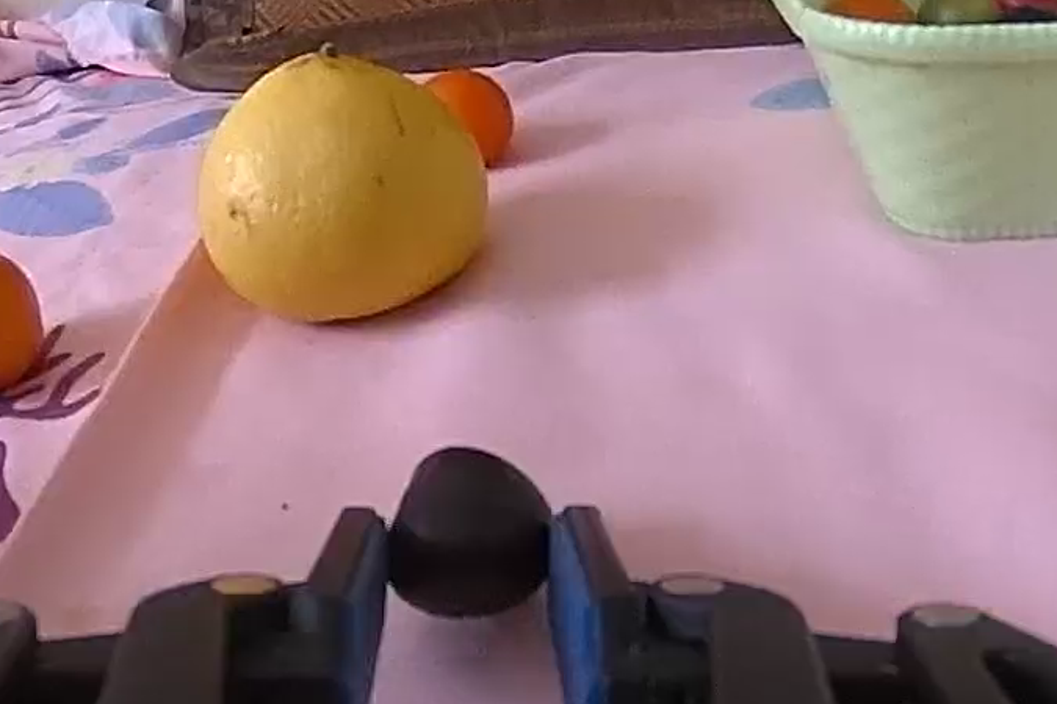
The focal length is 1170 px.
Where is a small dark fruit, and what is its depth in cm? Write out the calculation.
Position in the image: (470, 535)
Edges: (468, 448), (468, 618)
Size in the image = 618 - 448 = 170 px
Actual size ~ 2.2 cm
Distance from the camera = focal length * actual size / size in the image = 1170 * 2.2 / 170 = 15.1 cm
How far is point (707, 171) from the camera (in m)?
0.30
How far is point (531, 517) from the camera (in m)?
0.14
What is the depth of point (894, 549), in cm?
16.9
